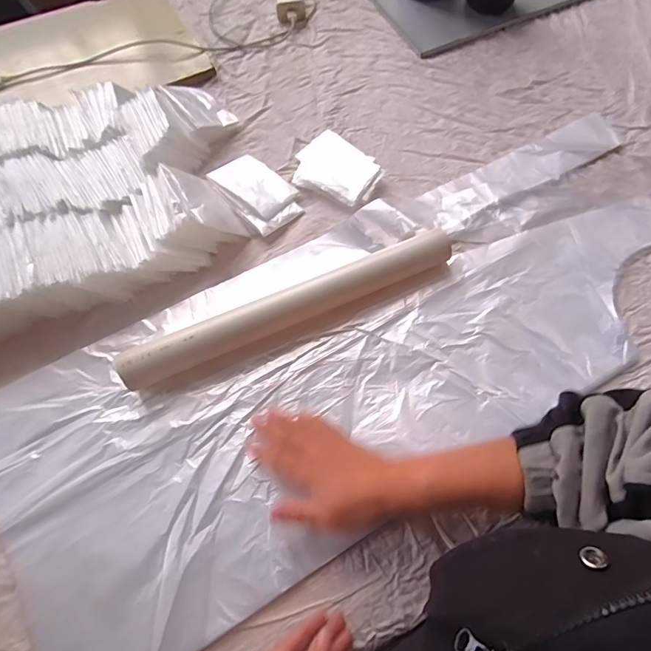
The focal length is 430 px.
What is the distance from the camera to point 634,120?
57.0cm

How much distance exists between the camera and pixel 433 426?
419 mm

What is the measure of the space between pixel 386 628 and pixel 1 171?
1.972 ft

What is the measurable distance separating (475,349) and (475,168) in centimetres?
25.6

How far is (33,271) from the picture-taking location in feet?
1.485

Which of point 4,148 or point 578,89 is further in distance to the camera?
point 578,89

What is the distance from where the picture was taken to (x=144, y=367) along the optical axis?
42.2cm

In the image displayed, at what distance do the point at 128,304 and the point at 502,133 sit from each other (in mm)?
524

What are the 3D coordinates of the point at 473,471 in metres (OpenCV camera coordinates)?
(0.118, 0.116, 0.327)

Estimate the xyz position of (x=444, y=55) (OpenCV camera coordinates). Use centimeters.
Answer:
(18.2, -40.4, 65.2)

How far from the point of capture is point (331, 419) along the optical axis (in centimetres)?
42.7

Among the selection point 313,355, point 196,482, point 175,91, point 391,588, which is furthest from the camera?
point 175,91

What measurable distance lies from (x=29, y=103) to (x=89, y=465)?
0.439m

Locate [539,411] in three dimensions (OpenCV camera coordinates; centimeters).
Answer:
(21.7, 8.7, 41.2)

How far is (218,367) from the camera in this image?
0.459 metres

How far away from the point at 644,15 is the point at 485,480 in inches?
31.41

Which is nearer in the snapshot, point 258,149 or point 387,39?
point 258,149

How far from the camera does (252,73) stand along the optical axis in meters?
0.661

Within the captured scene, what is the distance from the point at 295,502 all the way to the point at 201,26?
2.355 feet

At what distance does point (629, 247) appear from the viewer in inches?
18.92

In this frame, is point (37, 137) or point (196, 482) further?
point (37, 137)

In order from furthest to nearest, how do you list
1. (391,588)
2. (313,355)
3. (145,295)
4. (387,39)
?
(387,39) > (145,295) > (313,355) > (391,588)

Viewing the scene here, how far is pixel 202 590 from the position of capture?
369mm
